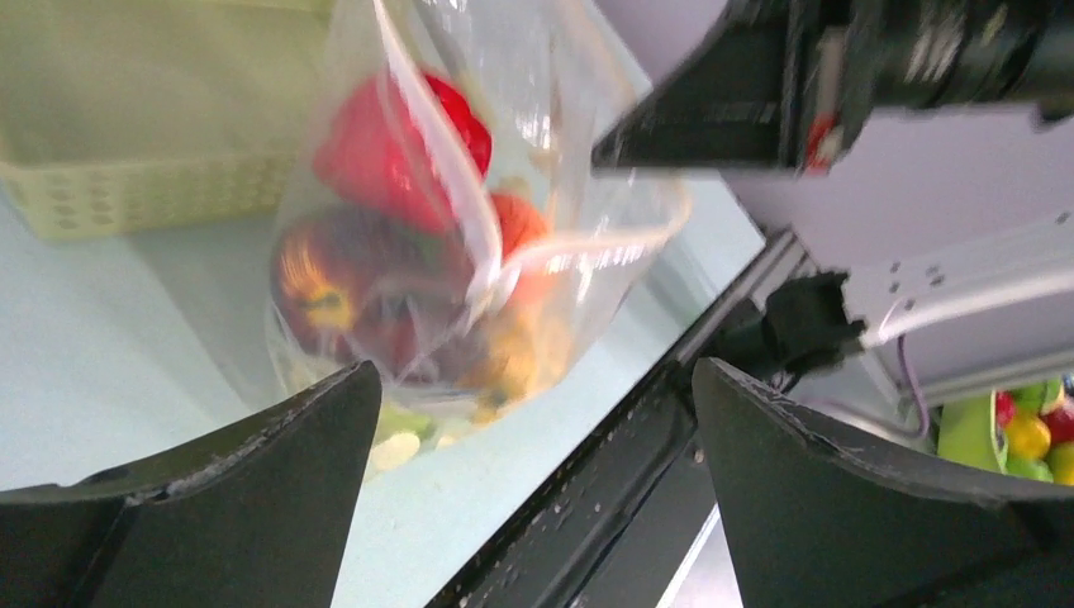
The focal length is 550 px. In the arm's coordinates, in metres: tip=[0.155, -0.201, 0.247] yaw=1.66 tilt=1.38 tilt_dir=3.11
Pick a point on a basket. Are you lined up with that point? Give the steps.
Basket: pixel (158, 91)
Going straight down, the gripper lands at: (328, 490)
Gap right in the picture ≈ -0.157 m
Gap up in the picture ≈ 0.244 m
Picture right, in the arm's axes = (cos(yaw), sin(yaw)) = (cos(1.66), sin(1.66)) = (-0.089, 0.996)
Picture up, in the arm's axes = (-sin(yaw), cos(yaw)) = (-0.996, -0.089)
Move = gap right * picture right + gap up * picture up = -0.157 * (-0.089, 0.996) + 0.244 * (-0.996, -0.089) = (-0.229, -0.178) m
New position = tip + move = (0.155, -0.201) + (-0.229, -0.178) = (-0.074, -0.379) m
Length of the move = sqrt((-0.229)^2 + (-0.178)^2) = 0.290 m
Lined up (within 0.02 m)? 0.290 >= 0.02, so no
